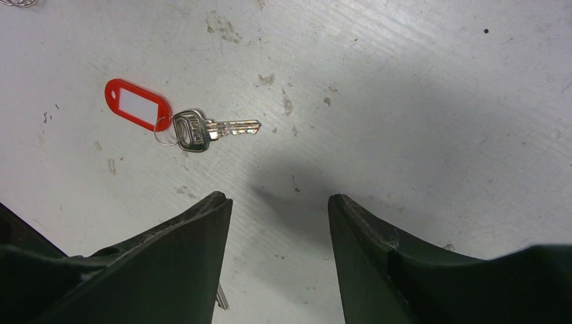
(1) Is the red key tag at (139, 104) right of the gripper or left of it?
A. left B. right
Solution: A.
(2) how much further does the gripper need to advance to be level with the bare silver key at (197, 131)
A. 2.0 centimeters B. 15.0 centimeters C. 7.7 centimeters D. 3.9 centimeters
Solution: D.
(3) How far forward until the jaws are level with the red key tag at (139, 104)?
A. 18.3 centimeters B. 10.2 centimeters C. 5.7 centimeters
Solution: C.
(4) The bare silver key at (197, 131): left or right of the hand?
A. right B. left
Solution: B.
